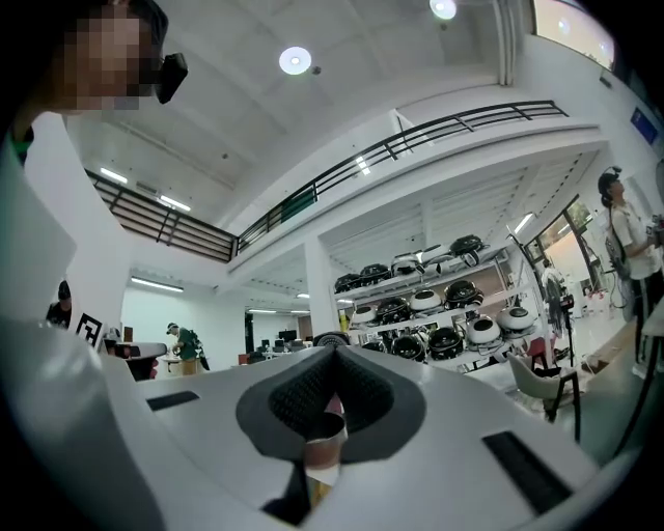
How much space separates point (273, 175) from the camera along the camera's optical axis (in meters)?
3.552

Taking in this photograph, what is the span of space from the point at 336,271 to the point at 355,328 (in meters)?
2.100

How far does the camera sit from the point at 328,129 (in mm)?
2832

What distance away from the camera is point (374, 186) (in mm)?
1693

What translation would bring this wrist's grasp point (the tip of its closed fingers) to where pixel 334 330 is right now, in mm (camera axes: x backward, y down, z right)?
(-1578, 611, -5)

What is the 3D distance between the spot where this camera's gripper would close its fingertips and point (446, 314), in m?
1.467

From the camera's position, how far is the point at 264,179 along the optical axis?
3704mm

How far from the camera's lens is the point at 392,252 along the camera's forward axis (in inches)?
133.21

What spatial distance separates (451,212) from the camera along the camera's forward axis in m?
2.227

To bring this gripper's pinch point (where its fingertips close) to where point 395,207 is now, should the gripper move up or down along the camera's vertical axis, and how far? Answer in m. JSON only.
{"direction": "up", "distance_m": 0.797}

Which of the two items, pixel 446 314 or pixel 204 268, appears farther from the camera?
pixel 204 268

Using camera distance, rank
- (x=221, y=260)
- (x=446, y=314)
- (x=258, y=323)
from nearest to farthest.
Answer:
(x=446, y=314) → (x=221, y=260) → (x=258, y=323)

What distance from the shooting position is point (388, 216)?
218.2 centimetres

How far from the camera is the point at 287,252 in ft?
7.546

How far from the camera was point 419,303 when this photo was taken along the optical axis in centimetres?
132.7

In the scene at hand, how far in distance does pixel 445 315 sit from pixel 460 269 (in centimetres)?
85.7

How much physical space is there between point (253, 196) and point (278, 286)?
2.712m

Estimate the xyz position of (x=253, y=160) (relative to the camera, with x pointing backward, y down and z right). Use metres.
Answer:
(-3.641, -3.158, -2.339)

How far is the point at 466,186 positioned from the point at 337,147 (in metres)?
3.895

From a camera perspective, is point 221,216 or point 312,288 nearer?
point 312,288

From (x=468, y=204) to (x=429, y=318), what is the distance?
7.326 ft

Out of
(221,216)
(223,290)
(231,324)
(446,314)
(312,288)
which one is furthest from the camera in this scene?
(221,216)

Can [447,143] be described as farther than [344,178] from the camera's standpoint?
No

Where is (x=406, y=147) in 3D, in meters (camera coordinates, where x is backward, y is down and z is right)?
(-1.842, -1.804, 1.032)

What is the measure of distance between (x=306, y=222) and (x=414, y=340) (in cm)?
198.0

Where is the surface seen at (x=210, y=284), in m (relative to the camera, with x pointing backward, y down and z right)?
(-3.580, 0.377, -3.394)

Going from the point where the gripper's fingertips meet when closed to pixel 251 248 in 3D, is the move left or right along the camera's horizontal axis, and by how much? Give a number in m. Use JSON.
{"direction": "left", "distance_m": 1.543}
